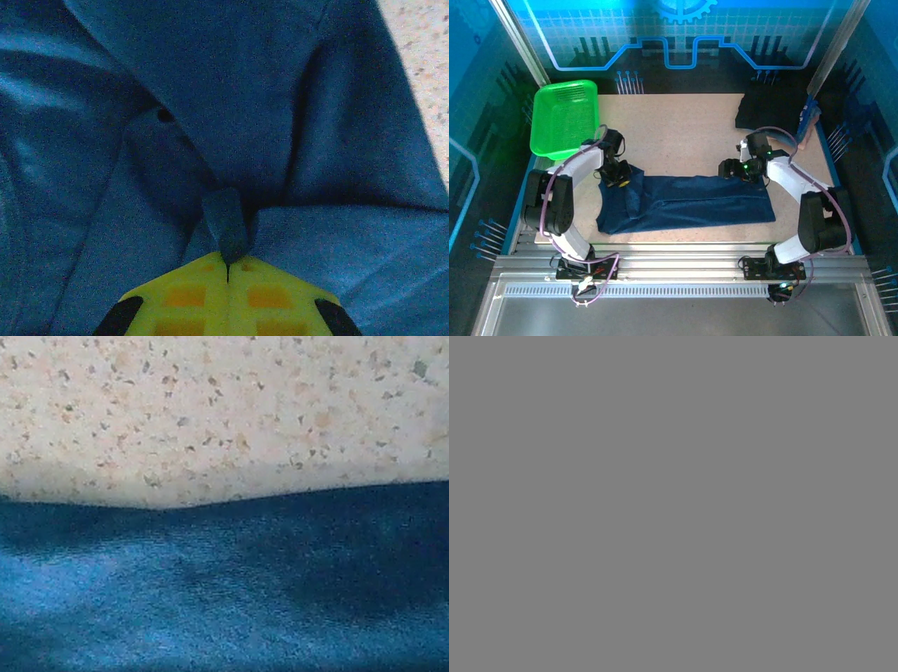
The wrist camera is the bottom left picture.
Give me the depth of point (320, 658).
about 15.0cm
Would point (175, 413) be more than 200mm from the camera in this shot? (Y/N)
N
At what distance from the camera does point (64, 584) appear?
about 18.2cm
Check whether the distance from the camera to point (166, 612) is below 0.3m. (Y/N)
Y
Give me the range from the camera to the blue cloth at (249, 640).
about 15.7cm
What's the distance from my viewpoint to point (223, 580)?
about 15.8cm
